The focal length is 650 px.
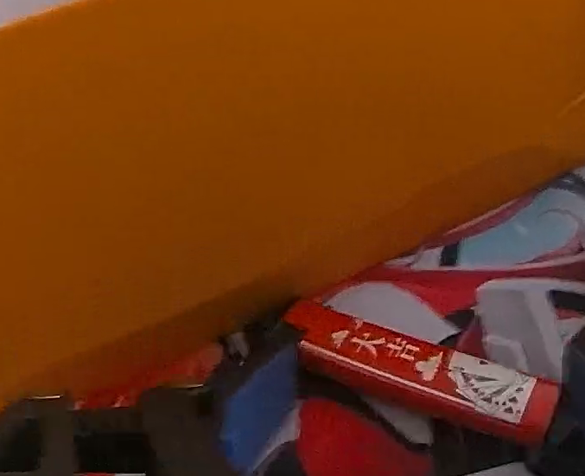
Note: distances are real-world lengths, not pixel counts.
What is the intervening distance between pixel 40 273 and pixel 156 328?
0.04 meters

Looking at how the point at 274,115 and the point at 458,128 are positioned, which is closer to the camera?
the point at 274,115

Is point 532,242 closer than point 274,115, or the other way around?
point 274,115

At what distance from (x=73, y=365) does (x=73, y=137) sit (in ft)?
0.21

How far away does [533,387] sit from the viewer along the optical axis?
0.14 metres

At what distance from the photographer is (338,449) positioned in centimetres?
15.2

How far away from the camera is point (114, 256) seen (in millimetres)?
148

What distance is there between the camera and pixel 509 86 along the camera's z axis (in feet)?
0.57

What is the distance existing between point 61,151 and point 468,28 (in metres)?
0.10

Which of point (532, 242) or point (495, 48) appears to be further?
point (532, 242)

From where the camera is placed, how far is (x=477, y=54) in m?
0.16

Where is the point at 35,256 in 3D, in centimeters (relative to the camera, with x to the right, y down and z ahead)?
(-5.9, 0.5, 13.8)

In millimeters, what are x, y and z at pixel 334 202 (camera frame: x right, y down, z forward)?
(11, -9, 168)

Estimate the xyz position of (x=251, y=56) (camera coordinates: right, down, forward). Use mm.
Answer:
(-10, -39, 136)

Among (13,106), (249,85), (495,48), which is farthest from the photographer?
(495,48)

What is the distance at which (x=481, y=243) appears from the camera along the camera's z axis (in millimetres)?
199

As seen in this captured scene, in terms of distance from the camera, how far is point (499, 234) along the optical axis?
0.657 feet

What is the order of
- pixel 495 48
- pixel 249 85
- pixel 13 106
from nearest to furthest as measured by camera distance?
pixel 13 106 → pixel 249 85 → pixel 495 48

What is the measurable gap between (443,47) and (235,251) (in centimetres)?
7.4

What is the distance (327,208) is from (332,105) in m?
0.03

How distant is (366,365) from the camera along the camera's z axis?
0.15 meters

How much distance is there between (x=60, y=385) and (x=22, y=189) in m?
0.06

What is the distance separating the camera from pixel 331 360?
0.16m
